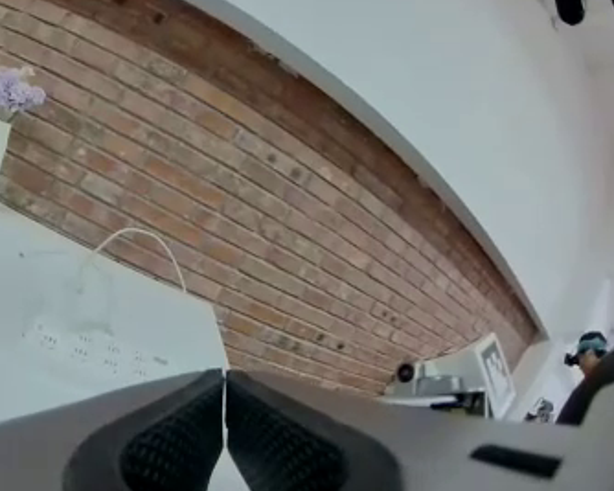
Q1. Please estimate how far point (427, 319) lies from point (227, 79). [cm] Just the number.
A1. 122.4

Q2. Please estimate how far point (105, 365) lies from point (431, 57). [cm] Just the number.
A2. 108.2

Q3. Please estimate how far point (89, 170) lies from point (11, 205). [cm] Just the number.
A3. 24.2

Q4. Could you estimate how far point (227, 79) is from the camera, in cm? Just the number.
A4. 63.6

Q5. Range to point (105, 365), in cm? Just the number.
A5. 31.1

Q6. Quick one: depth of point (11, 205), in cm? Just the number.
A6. 44.5

